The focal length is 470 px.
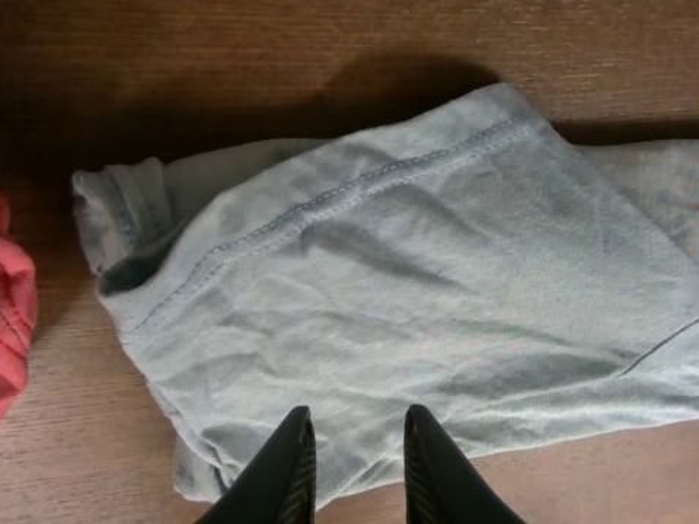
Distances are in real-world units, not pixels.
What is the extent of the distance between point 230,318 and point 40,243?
2.63 inches

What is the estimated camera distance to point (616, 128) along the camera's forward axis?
183 millimetres

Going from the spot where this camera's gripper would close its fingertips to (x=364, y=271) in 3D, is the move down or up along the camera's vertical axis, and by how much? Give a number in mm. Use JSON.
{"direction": "up", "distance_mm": 30}

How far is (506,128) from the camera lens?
16.3cm

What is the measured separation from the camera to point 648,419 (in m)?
0.267

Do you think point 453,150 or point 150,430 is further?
point 150,430

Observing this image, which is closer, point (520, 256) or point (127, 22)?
point (127, 22)

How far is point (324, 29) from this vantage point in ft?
0.485

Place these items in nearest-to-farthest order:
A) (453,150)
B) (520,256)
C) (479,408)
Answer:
(453,150) < (520,256) < (479,408)

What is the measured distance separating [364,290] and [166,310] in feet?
0.231

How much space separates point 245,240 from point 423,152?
2.65 inches

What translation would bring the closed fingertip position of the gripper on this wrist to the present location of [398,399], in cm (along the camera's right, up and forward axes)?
(2.1, -3.0, 12.3)

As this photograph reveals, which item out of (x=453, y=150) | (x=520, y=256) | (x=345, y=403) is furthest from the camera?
(x=345, y=403)

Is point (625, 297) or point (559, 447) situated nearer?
point (625, 297)

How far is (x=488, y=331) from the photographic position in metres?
0.209

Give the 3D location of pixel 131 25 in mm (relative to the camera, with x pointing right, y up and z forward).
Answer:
(-63, 68, 137)

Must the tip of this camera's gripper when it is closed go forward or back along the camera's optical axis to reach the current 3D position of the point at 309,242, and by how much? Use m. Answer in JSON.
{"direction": "forward", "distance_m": 0.069}

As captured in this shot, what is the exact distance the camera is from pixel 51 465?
20.0 cm

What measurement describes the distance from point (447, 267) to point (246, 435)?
0.110 metres

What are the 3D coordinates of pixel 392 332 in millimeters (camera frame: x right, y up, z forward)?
(18, -29, 196)

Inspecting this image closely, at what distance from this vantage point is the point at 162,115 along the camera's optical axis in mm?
149

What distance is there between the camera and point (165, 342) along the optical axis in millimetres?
166

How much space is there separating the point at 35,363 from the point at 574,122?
22.3 cm

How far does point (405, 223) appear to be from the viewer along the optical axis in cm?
17.2

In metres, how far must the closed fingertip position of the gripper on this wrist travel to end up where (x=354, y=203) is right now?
0.088

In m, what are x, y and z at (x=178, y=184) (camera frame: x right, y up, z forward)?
(-0.055, 0.025, 0.153)

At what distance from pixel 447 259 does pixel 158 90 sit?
0.116 metres
